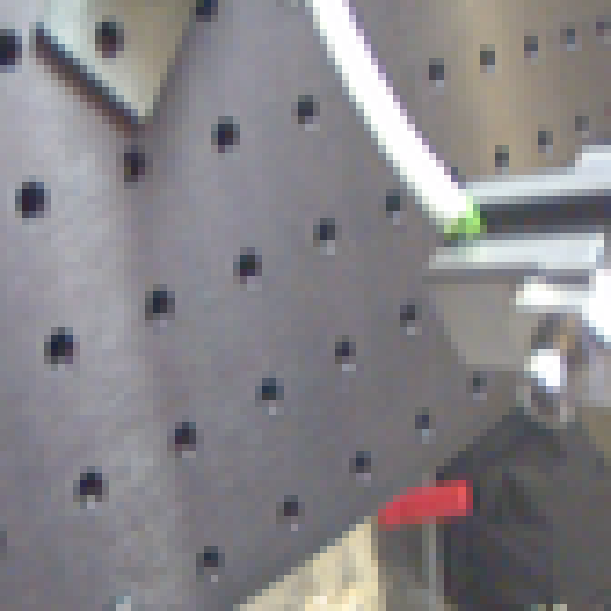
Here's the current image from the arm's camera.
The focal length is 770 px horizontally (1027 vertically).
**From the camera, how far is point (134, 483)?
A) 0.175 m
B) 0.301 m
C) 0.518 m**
A

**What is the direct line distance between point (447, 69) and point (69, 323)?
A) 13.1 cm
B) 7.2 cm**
A

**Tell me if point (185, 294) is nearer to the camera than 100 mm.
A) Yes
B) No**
B

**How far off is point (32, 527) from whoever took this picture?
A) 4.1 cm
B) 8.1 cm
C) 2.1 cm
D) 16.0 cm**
D

